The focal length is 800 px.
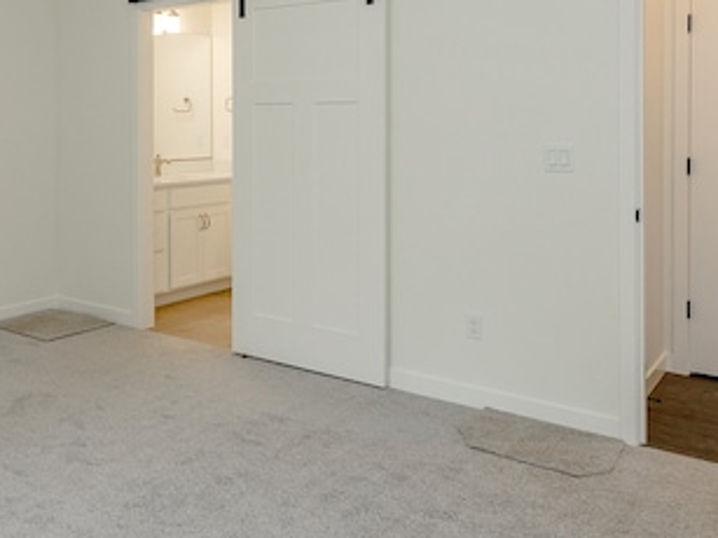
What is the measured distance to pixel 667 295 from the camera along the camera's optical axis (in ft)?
15.5

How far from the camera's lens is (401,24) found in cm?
385

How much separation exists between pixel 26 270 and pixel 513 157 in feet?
11.1

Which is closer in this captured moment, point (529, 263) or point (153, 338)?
point (529, 263)

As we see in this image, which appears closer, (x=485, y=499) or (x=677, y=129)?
(x=485, y=499)

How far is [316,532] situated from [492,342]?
1477 millimetres

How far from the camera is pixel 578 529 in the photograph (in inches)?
110

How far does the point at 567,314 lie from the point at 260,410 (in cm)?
141

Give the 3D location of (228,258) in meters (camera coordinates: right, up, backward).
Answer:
(-1.08, 0.09, -6.45)

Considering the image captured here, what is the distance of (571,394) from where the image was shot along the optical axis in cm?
368

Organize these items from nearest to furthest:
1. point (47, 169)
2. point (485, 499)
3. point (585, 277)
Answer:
point (485, 499) < point (585, 277) < point (47, 169)

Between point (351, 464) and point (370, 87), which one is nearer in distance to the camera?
point (351, 464)

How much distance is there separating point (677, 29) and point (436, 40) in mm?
1499

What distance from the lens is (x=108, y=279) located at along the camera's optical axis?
5198 mm

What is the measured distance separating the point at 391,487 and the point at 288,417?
79 cm

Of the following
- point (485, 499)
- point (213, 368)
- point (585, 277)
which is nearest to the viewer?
point (485, 499)

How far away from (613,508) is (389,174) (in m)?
1.78

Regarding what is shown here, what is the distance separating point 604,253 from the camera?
138 inches

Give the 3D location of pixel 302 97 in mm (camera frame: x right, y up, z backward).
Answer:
(-301, 910, -4158)

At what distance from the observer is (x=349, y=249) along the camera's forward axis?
413 centimetres

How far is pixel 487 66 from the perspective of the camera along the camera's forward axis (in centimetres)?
366

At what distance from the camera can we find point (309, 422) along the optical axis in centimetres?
361

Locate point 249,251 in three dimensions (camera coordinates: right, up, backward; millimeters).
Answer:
(-628, 103, -4480)
